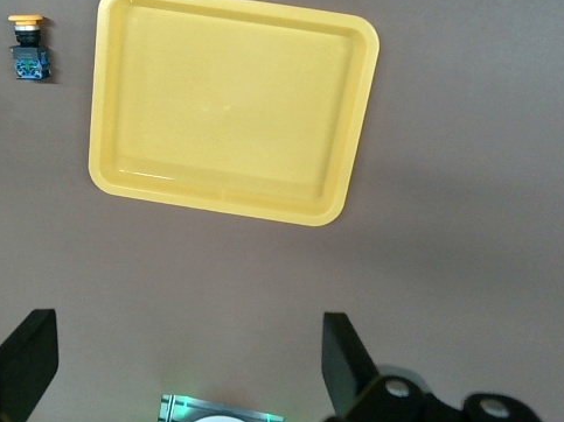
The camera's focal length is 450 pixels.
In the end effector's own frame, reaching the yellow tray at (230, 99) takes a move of 2.2 centimetres right, 8.7 centimetres up and 43.0 centimetres forward.
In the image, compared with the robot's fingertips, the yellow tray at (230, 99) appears higher.
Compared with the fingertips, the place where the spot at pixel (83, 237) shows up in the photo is higher.
